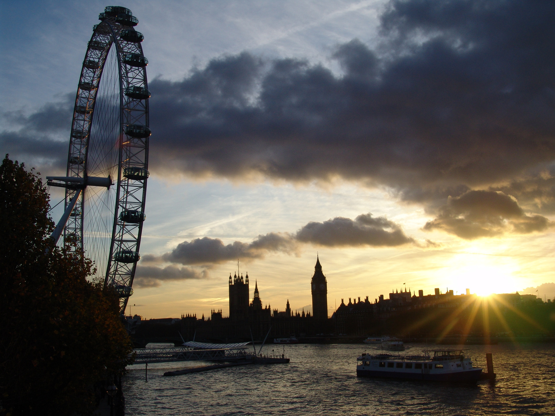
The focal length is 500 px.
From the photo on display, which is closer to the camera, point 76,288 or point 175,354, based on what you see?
point 76,288

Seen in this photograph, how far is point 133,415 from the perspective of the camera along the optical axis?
36406mm

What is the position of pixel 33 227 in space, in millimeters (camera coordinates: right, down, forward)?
(-8536, 695, 17672)

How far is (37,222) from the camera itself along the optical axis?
17969 millimetres

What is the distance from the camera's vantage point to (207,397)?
152 feet

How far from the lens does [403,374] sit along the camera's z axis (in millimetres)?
53375

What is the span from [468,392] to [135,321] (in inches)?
1558

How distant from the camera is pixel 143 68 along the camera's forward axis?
140 feet

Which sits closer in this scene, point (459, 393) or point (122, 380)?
point (459, 393)

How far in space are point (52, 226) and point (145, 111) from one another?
25.5m

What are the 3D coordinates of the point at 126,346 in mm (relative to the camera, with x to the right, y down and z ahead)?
(-6830, 6271, 22844)

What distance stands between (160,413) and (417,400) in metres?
20.4

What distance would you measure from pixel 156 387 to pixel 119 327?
31.3 meters

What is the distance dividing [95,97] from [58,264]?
29.6 metres

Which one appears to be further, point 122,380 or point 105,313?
point 122,380

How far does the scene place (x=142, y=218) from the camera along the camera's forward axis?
4250cm

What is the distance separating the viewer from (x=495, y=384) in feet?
155

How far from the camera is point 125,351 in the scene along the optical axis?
22.4 meters

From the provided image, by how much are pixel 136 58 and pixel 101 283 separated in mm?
18920

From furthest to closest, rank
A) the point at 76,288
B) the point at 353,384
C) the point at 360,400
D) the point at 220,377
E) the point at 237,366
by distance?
the point at 237,366 > the point at 220,377 > the point at 353,384 > the point at 360,400 > the point at 76,288

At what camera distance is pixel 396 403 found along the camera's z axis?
4022 cm

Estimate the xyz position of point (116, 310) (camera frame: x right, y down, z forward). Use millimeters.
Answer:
(-13739, 8770, 43094)

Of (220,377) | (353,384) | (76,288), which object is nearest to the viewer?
(76,288)
